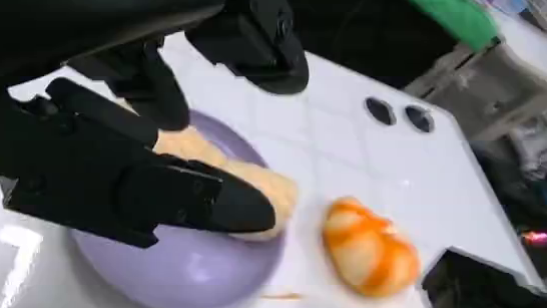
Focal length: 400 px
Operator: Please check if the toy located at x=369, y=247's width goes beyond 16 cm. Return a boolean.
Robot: False
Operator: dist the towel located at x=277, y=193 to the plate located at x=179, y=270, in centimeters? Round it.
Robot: About 11 cm
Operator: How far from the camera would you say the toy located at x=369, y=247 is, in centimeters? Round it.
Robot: About 37 cm
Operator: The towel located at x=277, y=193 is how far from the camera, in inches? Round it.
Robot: About 14 in
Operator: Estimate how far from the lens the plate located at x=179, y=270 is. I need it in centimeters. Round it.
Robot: About 32 cm
